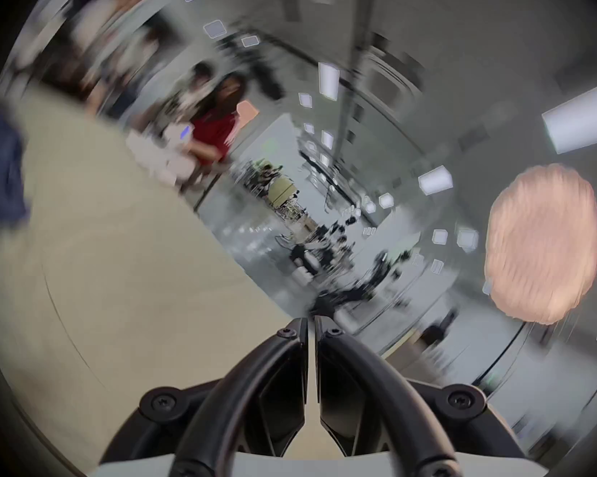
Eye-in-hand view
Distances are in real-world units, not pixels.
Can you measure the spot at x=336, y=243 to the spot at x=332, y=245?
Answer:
approx. 10.7 centimeters
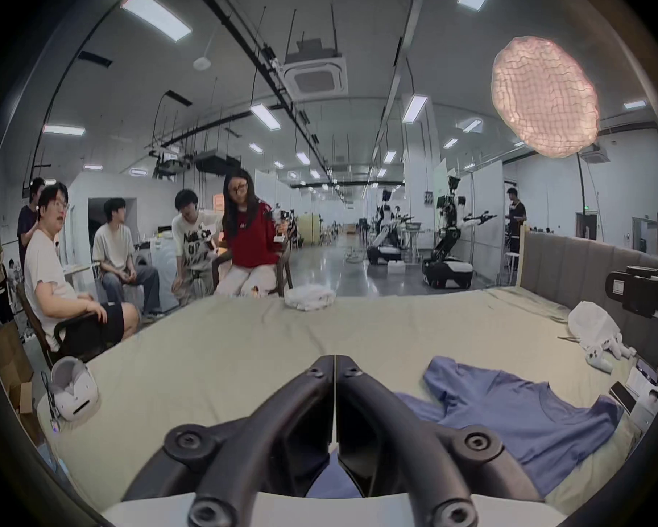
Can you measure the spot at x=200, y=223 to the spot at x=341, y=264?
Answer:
approx. 329.6 centimeters
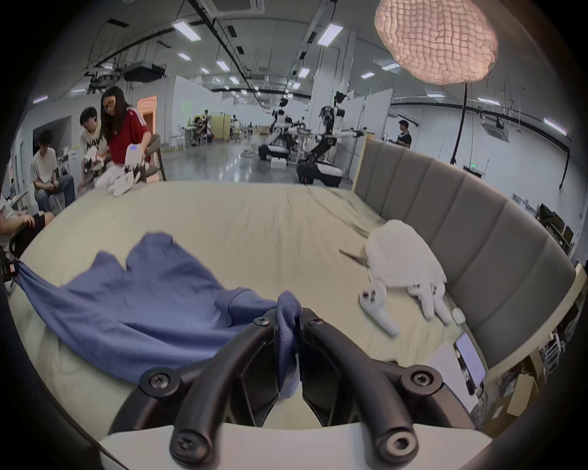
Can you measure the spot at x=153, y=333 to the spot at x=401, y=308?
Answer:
approx. 51.8 centimeters
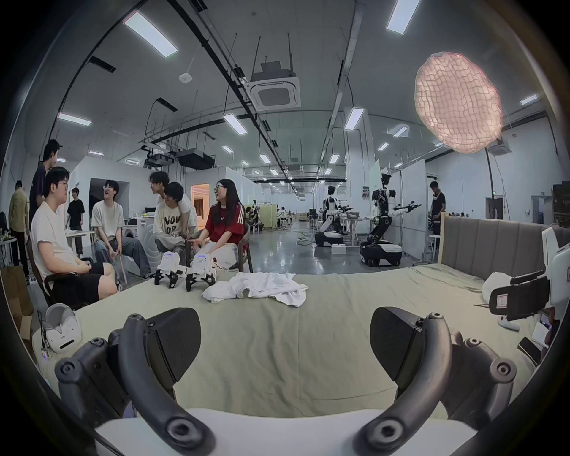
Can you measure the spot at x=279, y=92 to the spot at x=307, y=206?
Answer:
approx. 545.9 centimeters
